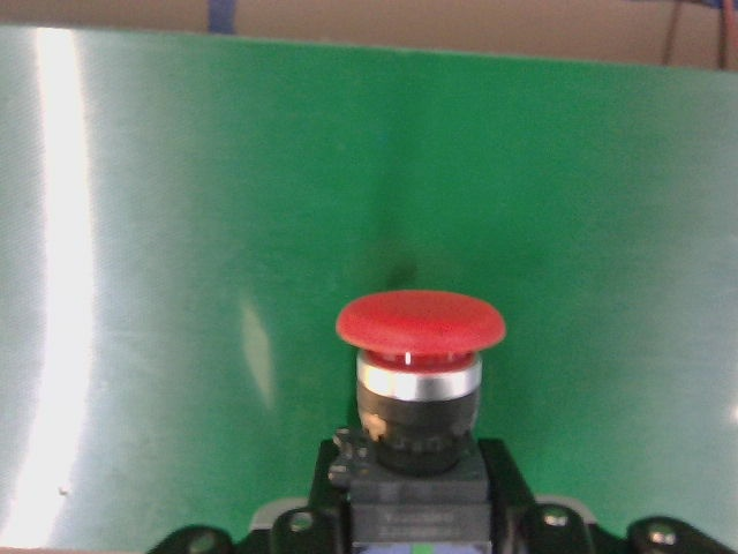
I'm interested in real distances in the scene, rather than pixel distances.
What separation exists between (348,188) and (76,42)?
0.259ft

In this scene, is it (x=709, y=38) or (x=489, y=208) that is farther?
(x=709, y=38)

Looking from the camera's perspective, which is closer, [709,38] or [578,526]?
[578,526]

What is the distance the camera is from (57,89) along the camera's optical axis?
0.140 meters

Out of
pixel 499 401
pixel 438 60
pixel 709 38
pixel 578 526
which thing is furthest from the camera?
pixel 709 38

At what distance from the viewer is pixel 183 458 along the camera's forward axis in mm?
164

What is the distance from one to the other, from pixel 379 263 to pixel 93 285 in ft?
0.266

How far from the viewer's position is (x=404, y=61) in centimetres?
14.0

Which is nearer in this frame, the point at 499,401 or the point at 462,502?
the point at 462,502

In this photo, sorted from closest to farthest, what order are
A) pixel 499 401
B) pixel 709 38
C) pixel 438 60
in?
pixel 438 60, pixel 499 401, pixel 709 38

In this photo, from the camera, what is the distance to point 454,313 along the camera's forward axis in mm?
133

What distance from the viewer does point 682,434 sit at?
16.7 cm

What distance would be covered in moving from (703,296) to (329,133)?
11.8 cm

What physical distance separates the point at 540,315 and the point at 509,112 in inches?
2.28

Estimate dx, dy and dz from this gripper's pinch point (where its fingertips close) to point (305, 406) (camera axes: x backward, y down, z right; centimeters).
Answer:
(0.0, -1.9, -3.2)

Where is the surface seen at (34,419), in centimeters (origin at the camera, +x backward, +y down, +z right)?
(-16.0, 4.3, -10.1)

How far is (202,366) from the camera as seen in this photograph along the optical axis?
0.517ft

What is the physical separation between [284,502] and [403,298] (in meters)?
0.071

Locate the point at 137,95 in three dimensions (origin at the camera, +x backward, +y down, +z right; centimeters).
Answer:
(-14.1, -4.8, -6.1)

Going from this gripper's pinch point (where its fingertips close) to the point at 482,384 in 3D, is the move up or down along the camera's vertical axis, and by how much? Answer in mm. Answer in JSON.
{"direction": "up", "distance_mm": 25}

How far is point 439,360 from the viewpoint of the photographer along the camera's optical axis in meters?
0.128

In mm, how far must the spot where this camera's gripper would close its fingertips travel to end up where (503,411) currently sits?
33

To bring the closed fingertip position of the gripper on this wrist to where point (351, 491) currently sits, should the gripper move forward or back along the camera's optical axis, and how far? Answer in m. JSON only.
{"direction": "back", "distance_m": 0.037}

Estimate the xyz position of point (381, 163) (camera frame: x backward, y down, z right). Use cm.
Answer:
(-14.6, -3.1, 0.3)

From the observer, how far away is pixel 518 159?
0.147 metres

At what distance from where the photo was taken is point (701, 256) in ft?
0.505
